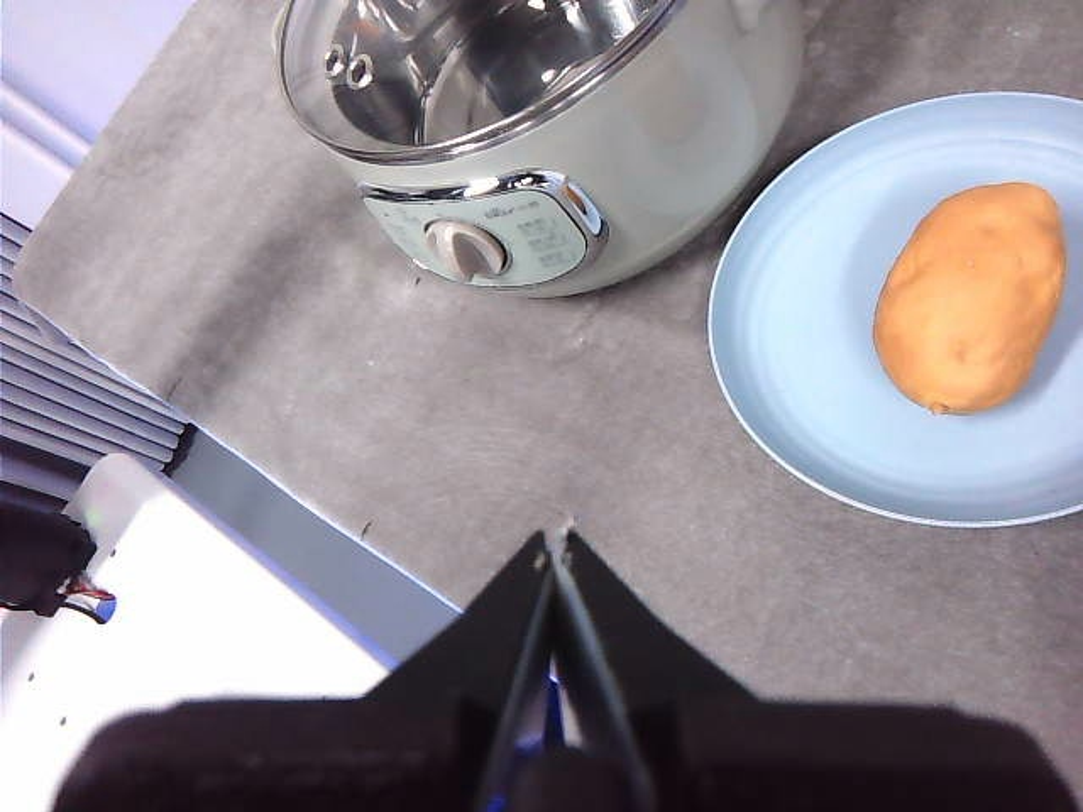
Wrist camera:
Operator: Say how far the steamer at 677,153 is from the plate at 796,374.
Robot: It's about 11.4 centimeters.
Operator: Can you estimate how long the potato at 968,296 is?
Robot: My estimate is 9.2 centimeters.
Operator: Please tell me whether the steamer at 677,153 or the potato at 968,296 is farther from the camera.
Robot: The steamer is deeper.
